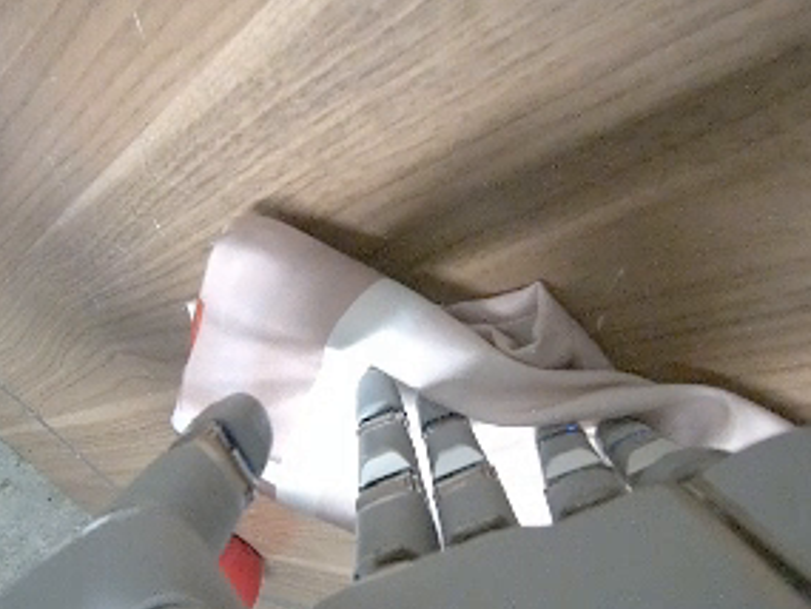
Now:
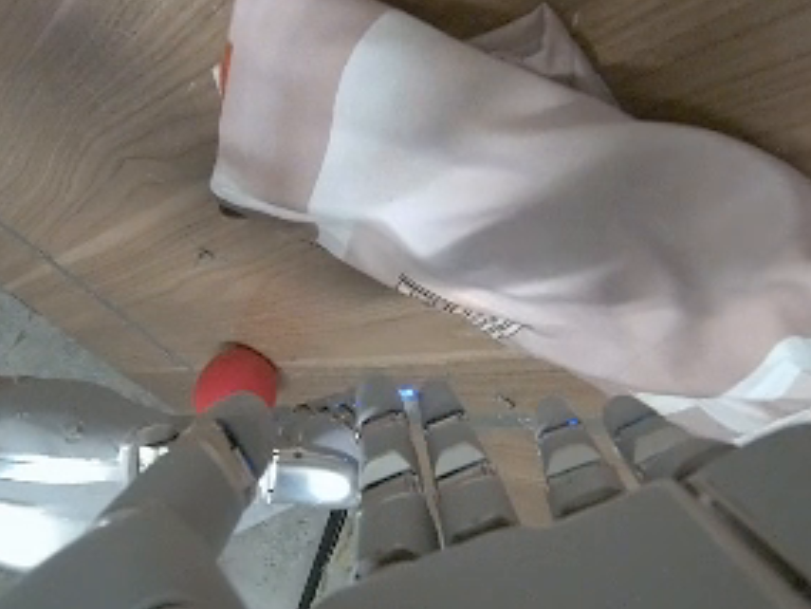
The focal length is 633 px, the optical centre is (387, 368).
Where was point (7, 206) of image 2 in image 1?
[0, 368]
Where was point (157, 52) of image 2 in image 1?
[154, 270]
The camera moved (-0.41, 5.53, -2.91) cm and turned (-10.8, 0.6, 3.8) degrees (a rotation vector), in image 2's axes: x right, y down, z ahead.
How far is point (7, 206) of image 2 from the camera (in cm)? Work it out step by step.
Same point in image 1: (0, 368)
Lens distortion: small, but non-square pixels can throw off triangulation
Depth by eye ≈ 58.9 cm
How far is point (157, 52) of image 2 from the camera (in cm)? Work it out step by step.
Same point in image 1: (154, 270)
Lens distortion: small, but non-square pixels can throw off triangulation
Depth by eye ≈ 32.3 cm
